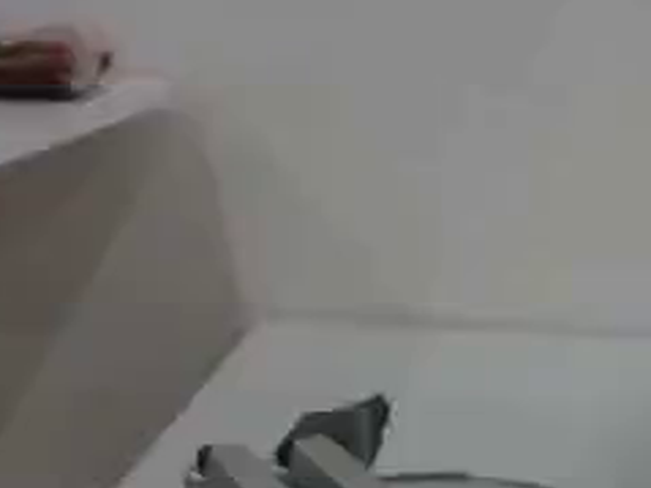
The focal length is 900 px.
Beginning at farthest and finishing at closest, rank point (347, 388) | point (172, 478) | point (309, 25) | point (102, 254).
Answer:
point (102, 254) → point (309, 25) → point (347, 388) → point (172, 478)

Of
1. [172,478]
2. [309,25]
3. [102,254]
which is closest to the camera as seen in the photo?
[172,478]

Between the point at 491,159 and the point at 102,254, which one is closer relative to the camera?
the point at 491,159

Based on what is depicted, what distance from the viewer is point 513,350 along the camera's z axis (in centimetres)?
72.2

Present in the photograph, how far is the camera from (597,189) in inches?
27.88

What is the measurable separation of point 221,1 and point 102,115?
15.4 centimetres

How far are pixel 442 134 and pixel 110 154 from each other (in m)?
0.289

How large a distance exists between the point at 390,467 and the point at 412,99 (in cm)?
30.2

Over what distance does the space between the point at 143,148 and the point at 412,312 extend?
269 millimetres

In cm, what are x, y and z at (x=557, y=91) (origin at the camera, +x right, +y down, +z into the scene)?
(18.4, -12.2, 69.6)

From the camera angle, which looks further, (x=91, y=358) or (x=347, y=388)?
(x=91, y=358)

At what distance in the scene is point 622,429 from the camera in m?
0.597

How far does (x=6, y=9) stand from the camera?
2.652 feet

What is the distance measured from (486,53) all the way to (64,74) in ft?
1.008

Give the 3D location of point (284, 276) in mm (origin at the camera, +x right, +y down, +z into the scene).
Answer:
(-31, 28, 813)

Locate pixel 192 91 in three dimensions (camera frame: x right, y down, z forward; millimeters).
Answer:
(-107, -128, 786)

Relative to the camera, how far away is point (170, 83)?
2.580 ft

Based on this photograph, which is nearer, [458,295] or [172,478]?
[172,478]

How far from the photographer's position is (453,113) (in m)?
0.726

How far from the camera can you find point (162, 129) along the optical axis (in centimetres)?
80.4

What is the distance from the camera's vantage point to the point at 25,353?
2.975ft

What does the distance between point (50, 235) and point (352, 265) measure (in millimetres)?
273

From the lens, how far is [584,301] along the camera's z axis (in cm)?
73.7
